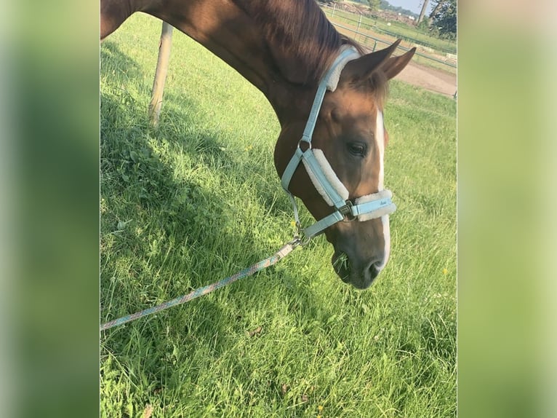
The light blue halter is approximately 1 foot in width.
